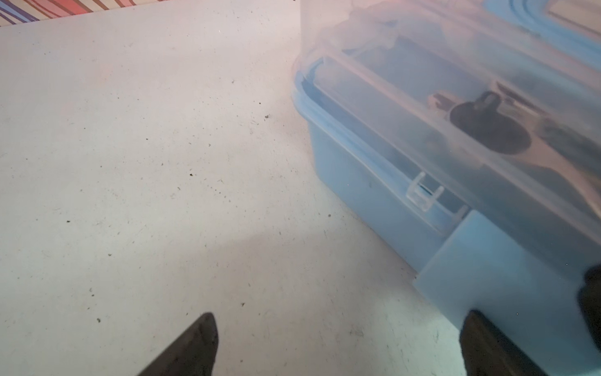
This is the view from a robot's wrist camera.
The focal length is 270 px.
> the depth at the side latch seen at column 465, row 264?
Around 8.5 centimeters
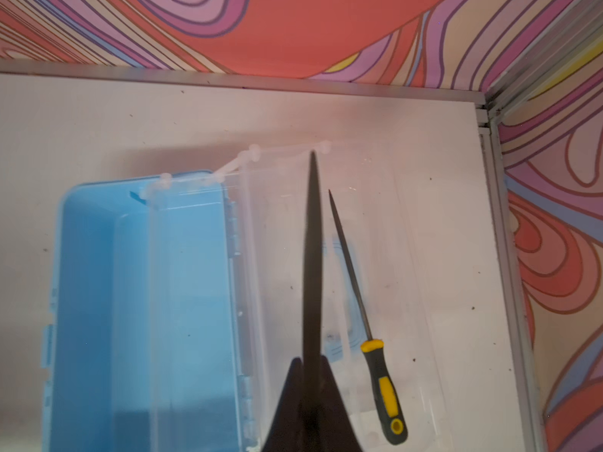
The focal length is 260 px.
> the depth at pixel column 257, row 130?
Around 34.9 centimeters
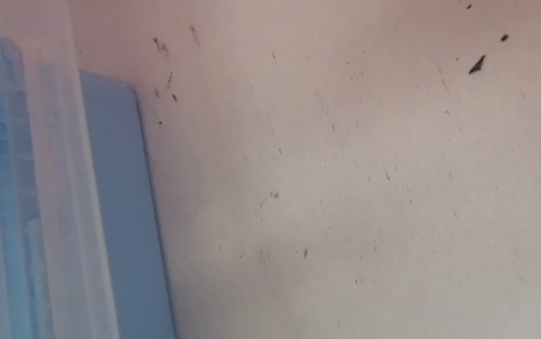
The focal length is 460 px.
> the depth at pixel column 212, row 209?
Around 24.6 centimeters
